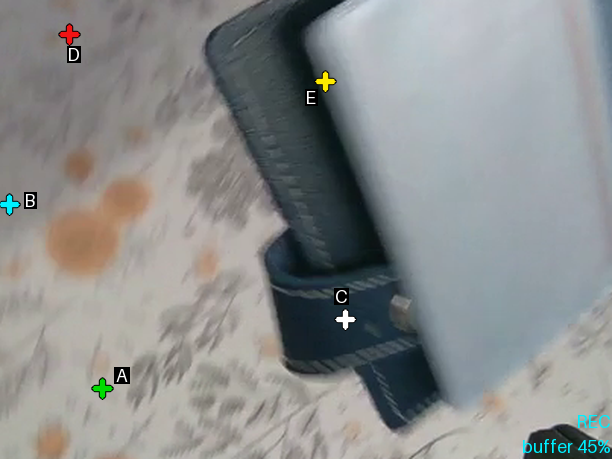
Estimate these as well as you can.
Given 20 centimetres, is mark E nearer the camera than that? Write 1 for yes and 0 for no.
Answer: 1
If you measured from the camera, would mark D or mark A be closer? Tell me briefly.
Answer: Mark A, by the look of it.
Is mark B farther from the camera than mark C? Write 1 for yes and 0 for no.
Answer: 1
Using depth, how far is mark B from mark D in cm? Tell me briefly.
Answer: I'd say 14.5 centimetres.
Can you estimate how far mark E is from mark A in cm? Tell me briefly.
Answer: I'd say 28.8 centimetres.
